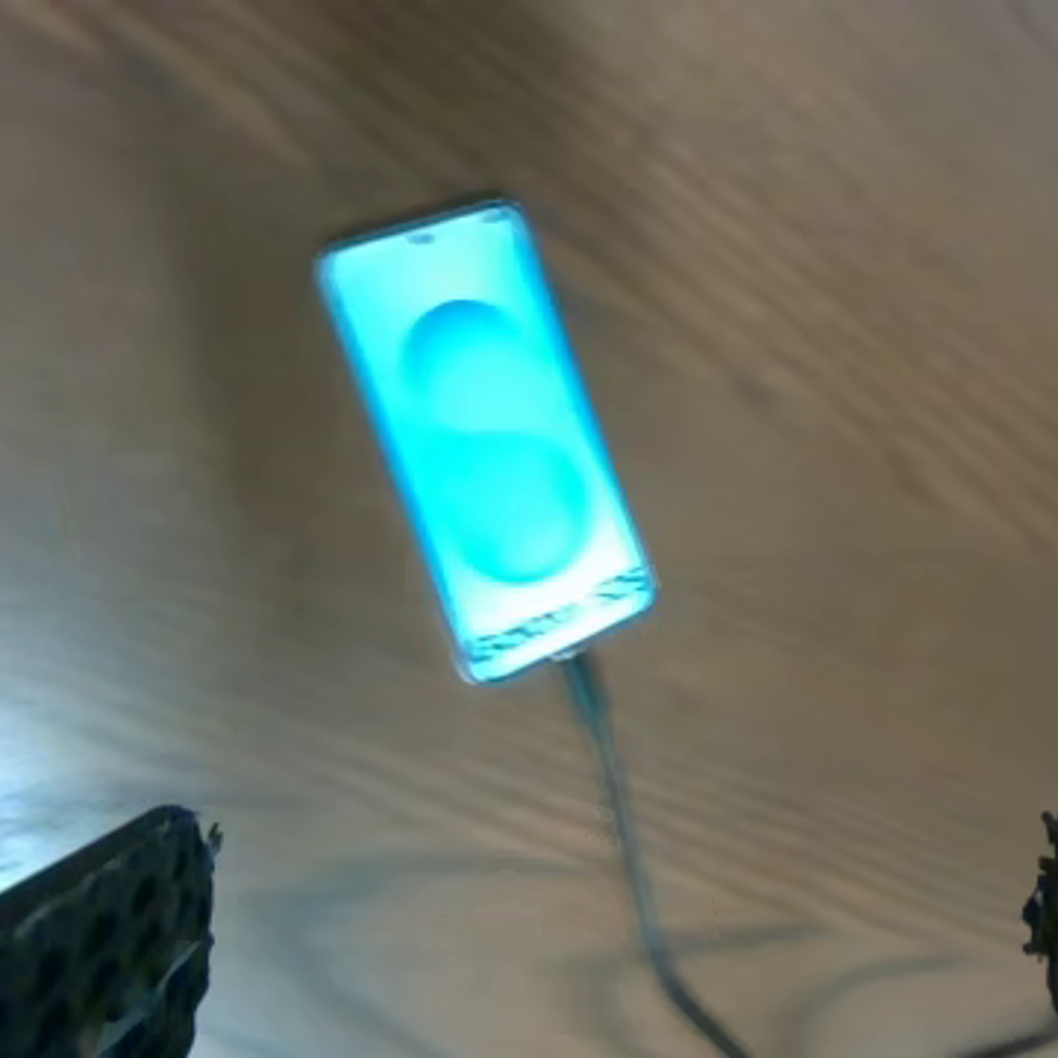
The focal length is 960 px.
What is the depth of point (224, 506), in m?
0.282
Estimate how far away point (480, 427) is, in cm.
30.6
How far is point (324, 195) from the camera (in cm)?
29.3
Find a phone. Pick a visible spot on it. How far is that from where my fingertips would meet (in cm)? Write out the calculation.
Where the fingertips would meet: at (612, 868), depth ≈ 9.5 cm
Phone: at (448, 321), depth ≈ 30.0 cm
Ahead = object depth - fingertip depth = 30.0 - 9.5 = 20.5 cm
Right of the fingertips ≈ -5.4 cm
Down from the fingertips ≈ -9.9 cm
Distance = √(ahead² + right² + down²) = √(20.5² + (-5.4)² + (-9.9)²) = 23.4 cm
